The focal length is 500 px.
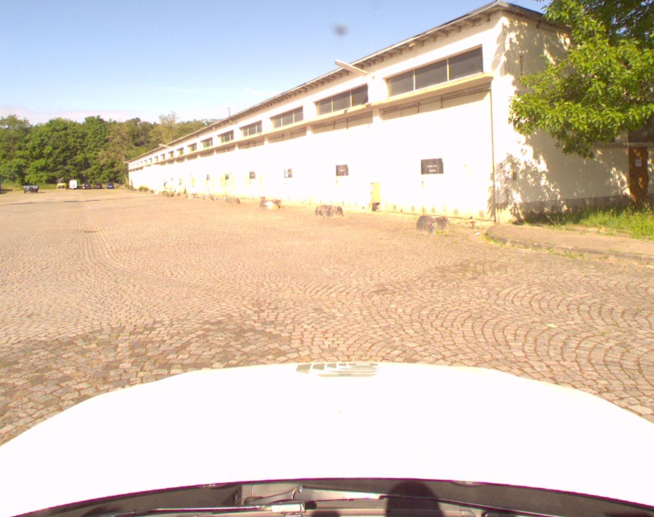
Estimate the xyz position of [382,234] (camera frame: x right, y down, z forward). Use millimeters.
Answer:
(1346, -628, 12392)

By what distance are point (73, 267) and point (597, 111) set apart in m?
10.3

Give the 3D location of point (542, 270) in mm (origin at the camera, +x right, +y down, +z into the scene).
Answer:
(3347, 166, 7937)

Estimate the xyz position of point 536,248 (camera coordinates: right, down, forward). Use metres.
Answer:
(4.10, -0.23, 9.95)

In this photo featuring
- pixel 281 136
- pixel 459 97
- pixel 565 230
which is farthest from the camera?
pixel 281 136

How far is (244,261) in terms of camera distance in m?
9.62

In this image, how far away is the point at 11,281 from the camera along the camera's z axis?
8376mm

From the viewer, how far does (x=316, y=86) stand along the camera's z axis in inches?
862

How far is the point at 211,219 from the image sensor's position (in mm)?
19008

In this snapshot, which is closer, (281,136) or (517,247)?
(517,247)

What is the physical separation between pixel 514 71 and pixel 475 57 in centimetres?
141

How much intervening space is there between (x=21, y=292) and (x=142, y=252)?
3.95m

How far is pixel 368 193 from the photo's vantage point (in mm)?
19291

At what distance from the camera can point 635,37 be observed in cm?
909

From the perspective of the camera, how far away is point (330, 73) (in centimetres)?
1996

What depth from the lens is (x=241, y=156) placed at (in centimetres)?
3373

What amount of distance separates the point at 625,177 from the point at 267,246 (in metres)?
11.2

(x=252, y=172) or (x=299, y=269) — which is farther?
(x=252, y=172)

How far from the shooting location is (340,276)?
7.94 metres

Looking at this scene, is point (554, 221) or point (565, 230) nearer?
point (565, 230)

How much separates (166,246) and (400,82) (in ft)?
35.6

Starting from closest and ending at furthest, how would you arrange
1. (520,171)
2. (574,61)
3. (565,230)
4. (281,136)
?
(574,61) < (565,230) < (520,171) < (281,136)

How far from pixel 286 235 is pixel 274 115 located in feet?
52.4
